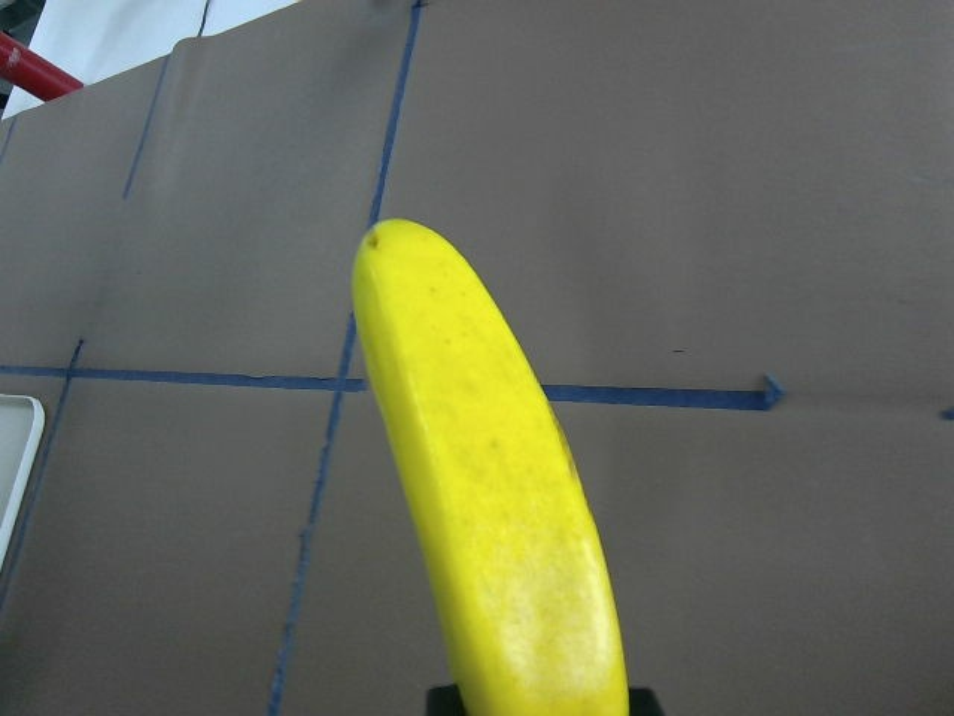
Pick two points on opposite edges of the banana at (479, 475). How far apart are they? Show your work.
True size ≈ 3.5 cm
Endpoints: (405, 496), (569, 450)
Size in pixels = √((569 − 405)² + (496 − 450)²) = 170 px
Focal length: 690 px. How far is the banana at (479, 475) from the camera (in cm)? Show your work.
Distance from the camera = focal length × true size / size in pixels = 690 × 3.5 / 170 = 14.2 cm
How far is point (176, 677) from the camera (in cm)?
52.4
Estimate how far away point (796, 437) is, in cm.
34.5
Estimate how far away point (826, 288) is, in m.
0.358
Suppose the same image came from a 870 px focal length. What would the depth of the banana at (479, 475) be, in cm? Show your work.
Distance from the camera = focal length × true size / size in pixels = 870 × 3.5 / 170 = 17.9 cm
